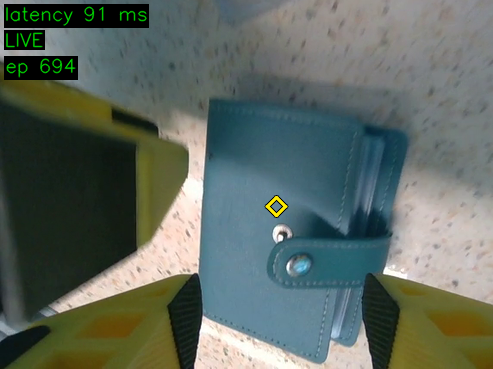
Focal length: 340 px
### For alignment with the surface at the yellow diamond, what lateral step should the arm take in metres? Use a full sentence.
Compared with the fingertips, the surface at the yellow diamond sits off to the side by 0.002 metres left.

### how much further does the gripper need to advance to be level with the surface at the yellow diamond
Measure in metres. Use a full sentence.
Counting only the direction the gripper points, the surface at the yellow diamond is ahead of the jaw tips by 0.050 metres.

